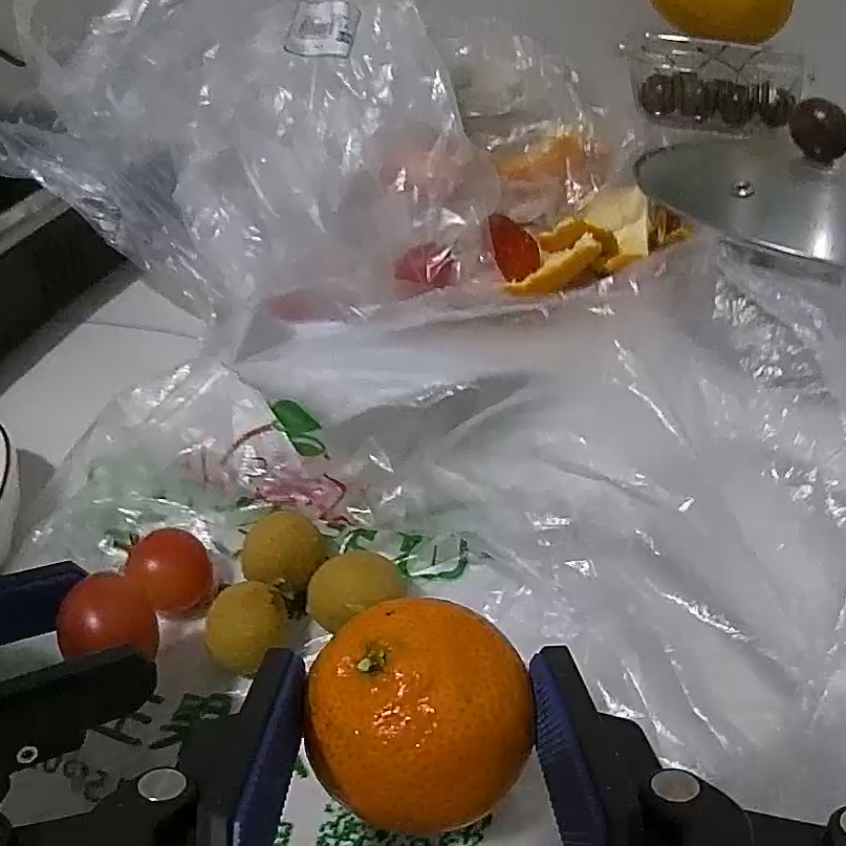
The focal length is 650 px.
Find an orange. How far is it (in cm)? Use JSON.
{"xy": [421, 717], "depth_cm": 10.1}
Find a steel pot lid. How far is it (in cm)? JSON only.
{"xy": [805, 201], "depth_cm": 20.6}
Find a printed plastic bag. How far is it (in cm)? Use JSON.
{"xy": [253, 122], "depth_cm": 25.6}
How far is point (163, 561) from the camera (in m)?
0.187
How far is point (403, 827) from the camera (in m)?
0.103
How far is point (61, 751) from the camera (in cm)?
11.6
